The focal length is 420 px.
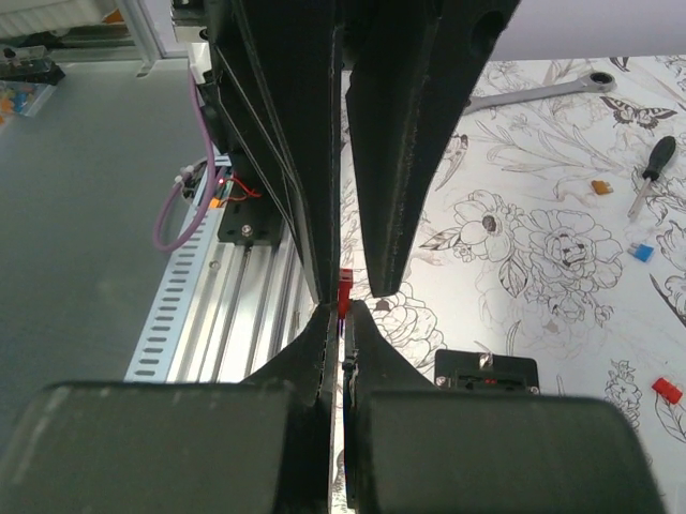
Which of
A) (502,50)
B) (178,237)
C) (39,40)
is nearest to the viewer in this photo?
(178,237)

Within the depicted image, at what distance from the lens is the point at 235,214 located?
0.470 m

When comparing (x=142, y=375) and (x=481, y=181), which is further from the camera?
(x=481, y=181)

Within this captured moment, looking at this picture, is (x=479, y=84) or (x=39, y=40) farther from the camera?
(x=39, y=40)

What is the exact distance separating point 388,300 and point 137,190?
13.57 inches

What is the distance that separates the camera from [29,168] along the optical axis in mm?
564

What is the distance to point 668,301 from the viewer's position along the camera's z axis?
384 mm

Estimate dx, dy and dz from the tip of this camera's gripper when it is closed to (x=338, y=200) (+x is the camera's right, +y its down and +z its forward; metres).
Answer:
(0.004, -0.033, -0.039)

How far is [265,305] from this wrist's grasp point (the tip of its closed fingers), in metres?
0.277

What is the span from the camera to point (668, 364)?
13.81 inches

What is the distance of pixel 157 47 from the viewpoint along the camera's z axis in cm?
69.9

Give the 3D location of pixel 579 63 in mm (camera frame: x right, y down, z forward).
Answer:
(344, -289, 615)

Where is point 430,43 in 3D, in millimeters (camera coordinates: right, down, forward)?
(18, -46, 89)

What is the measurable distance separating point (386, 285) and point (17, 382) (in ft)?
1.377

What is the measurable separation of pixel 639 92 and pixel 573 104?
9.3cm

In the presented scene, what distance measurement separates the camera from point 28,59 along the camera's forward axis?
26.46 inches

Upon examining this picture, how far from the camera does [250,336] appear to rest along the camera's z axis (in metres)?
0.395

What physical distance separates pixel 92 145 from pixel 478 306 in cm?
55.4

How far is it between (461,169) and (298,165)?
441 mm

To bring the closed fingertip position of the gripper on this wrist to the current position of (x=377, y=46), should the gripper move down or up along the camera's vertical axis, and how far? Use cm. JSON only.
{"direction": "up", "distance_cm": 7.4}

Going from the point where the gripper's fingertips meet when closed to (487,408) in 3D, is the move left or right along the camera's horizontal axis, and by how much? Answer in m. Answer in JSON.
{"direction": "right", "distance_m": 0.017}

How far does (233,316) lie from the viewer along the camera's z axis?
41.0 cm

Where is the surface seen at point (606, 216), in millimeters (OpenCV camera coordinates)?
(278, -46, 447)

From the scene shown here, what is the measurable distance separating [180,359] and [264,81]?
352 millimetres

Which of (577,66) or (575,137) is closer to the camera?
(575,137)

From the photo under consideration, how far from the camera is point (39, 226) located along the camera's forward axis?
498 mm

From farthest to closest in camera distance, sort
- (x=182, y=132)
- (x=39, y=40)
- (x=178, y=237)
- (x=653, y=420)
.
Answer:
(x=39, y=40)
(x=182, y=132)
(x=178, y=237)
(x=653, y=420)
